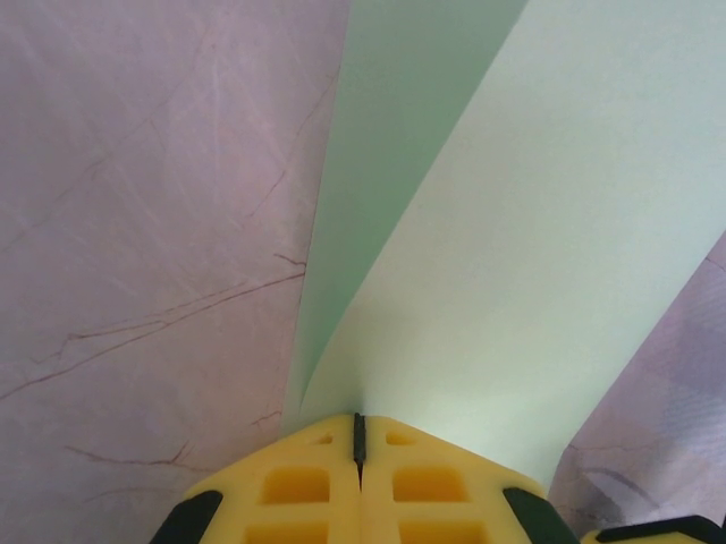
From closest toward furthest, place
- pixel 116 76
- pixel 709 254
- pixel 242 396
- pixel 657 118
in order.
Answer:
pixel 116 76 → pixel 242 396 → pixel 657 118 → pixel 709 254

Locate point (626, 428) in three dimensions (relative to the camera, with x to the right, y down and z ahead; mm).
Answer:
(106, 61, 173)

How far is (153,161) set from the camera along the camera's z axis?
0.062 m

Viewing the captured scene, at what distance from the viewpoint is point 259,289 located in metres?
0.075

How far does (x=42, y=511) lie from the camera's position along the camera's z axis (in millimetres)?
65

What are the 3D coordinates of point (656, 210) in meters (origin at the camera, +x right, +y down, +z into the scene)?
(0.094, -0.020, 0.138)

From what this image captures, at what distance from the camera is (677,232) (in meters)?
0.153

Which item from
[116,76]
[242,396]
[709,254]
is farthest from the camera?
[709,254]

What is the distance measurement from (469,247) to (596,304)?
0.061 meters

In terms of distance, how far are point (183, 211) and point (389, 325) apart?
4.5 cm

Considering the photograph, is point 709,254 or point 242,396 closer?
point 242,396

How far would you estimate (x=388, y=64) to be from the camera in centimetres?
7.6

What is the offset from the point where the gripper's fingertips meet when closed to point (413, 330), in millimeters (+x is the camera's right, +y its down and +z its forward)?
(11, -23, 1)

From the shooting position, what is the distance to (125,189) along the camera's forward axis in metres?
0.061

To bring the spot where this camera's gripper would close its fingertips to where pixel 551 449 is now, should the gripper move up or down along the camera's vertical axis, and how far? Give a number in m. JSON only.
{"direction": "down", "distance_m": 0.022}

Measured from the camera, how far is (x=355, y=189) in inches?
3.11

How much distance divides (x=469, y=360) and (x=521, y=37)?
0.070 m

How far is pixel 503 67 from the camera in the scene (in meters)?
0.087

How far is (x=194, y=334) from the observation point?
71mm

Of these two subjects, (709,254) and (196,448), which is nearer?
(196,448)

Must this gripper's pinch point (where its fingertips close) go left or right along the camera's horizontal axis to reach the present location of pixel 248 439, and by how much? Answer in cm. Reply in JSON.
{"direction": "left", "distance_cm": 2.0}

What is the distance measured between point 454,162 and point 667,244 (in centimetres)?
10.8

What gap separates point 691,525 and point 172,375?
176 mm

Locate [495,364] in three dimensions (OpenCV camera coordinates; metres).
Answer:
(0.035, 0.023, 0.112)

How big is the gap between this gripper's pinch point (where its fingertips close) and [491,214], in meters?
0.056
